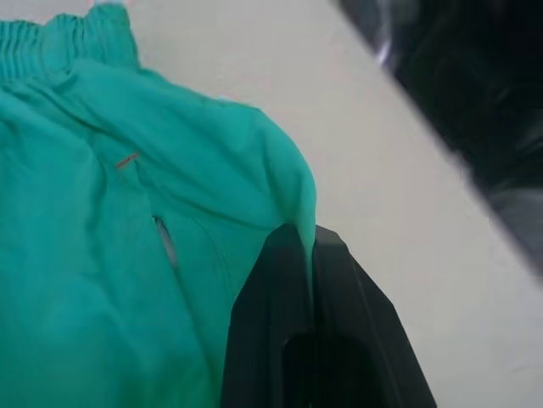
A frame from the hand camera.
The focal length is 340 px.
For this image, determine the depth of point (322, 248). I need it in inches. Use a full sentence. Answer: The camera sees point (322, 248) at a depth of 2.9 in.
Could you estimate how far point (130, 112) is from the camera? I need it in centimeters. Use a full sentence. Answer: In this image, the depth of point (130, 112) is roughly 11.7 cm.
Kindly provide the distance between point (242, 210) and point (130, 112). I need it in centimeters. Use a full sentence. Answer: Measured point to point, point (242, 210) and point (130, 112) are 5.4 cm apart.
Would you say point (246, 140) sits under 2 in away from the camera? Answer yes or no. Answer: no
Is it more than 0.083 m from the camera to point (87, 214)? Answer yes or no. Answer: yes
